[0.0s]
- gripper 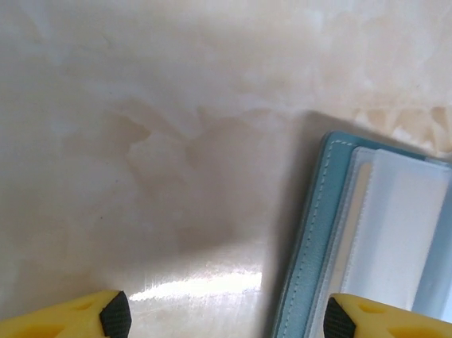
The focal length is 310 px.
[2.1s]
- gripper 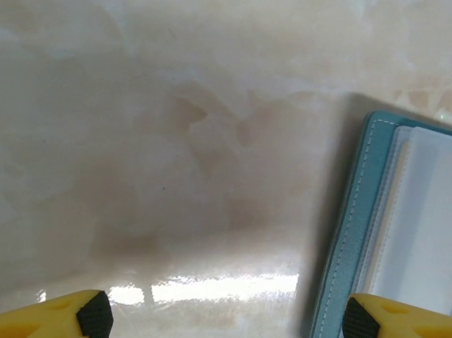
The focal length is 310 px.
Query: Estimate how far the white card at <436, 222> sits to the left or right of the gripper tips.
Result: 93 mm to the right
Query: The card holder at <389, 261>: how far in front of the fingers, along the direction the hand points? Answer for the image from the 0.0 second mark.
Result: Approx. 41 mm
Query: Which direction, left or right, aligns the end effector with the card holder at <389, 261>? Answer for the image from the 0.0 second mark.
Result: Right
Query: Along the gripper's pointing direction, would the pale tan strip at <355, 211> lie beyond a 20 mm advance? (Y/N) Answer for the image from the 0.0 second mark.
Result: Y
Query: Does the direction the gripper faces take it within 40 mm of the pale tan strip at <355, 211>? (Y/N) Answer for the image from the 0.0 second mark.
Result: N
